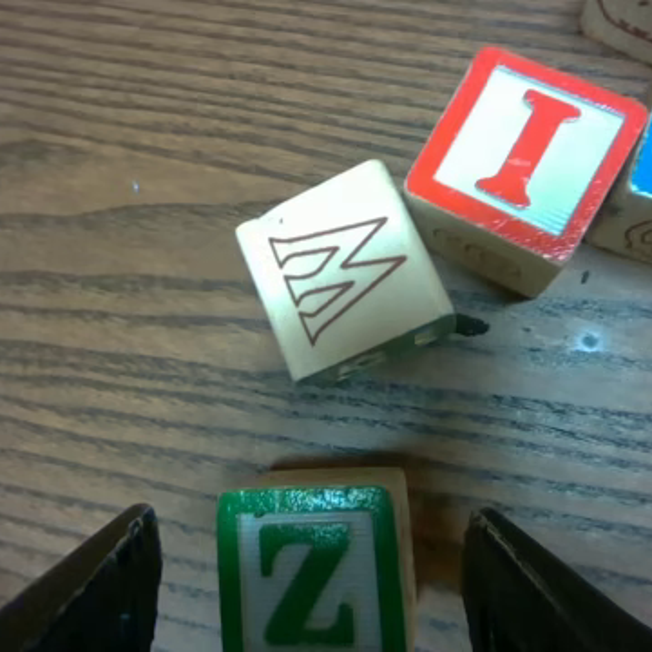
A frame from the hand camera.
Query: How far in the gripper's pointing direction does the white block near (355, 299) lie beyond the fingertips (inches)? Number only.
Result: 0.8
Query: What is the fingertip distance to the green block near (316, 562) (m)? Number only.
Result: 0.004
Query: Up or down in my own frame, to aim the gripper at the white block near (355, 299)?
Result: up
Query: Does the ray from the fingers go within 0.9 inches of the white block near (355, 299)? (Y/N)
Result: N.
